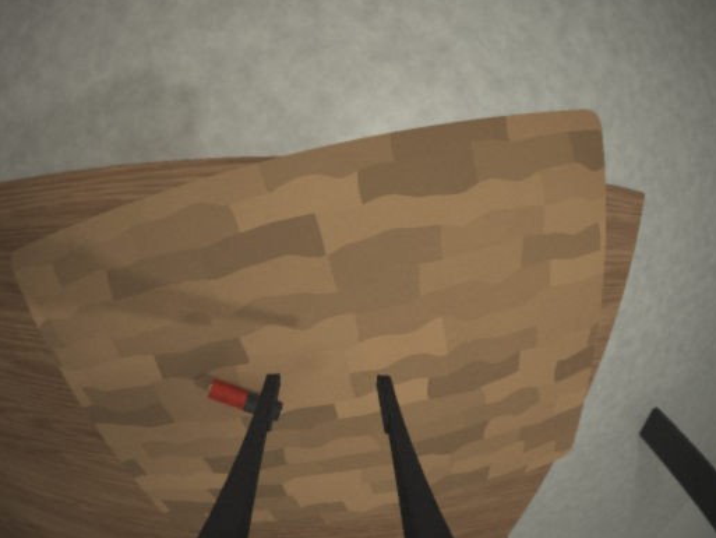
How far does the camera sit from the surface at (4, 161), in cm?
81.6cm

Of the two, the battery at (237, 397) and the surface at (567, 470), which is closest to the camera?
The battery at (237, 397)

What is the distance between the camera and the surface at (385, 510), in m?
0.303m

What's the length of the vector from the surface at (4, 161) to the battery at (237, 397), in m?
1.362m

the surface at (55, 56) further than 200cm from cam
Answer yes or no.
No

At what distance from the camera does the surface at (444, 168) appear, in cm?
19.9cm

